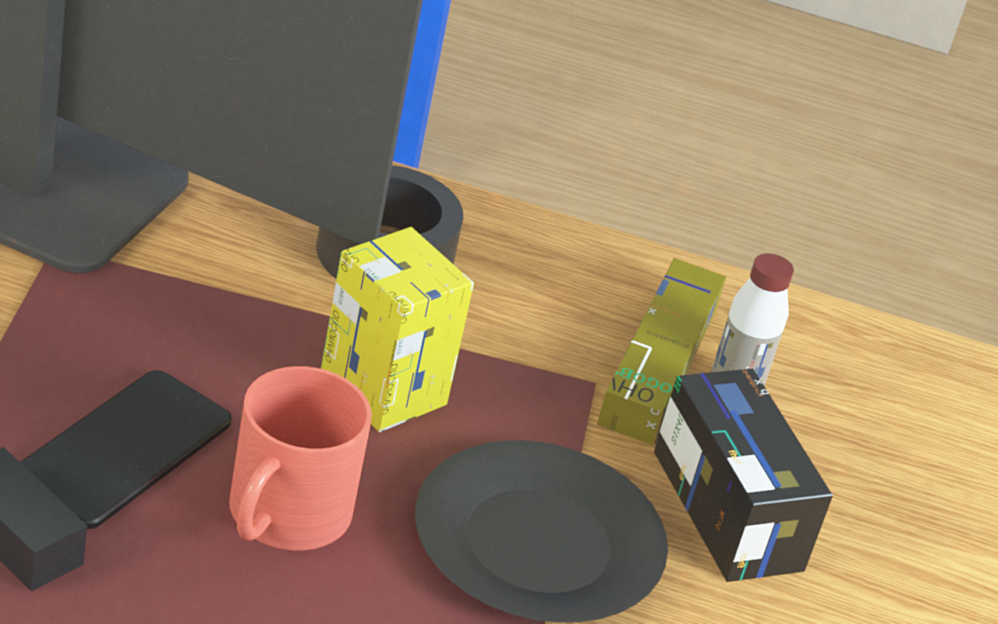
Query: What's the range from the camera to the bottle @ (756, 318)? Give it in feet. Just the number.
Result: 5.5
Query: Pixel (819, 288) or pixel (320, 69), farther from camera?
Result: pixel (819, 288)
Query: What's the distance from my viewpoint to the phone @ (126, 445)? Give it in feet. Just the number.
Result: 5.2
